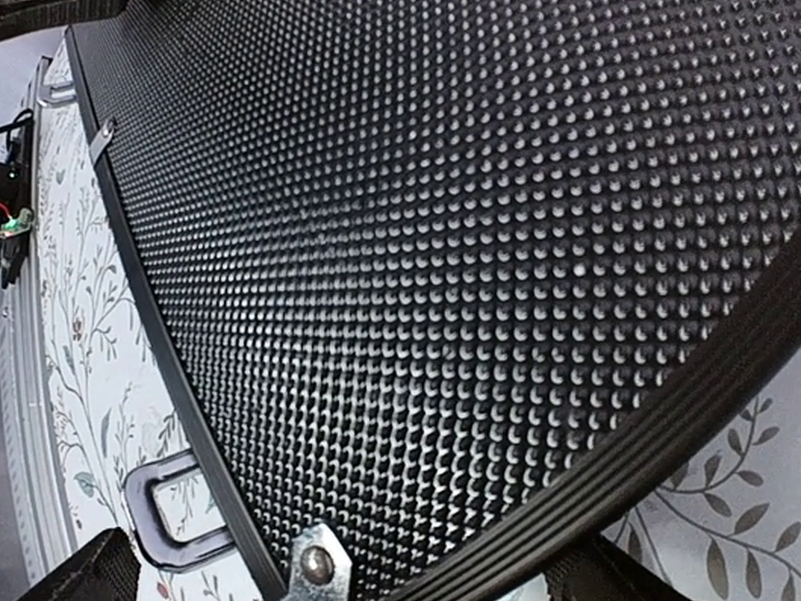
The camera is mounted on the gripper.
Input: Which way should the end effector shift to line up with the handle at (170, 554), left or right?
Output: left
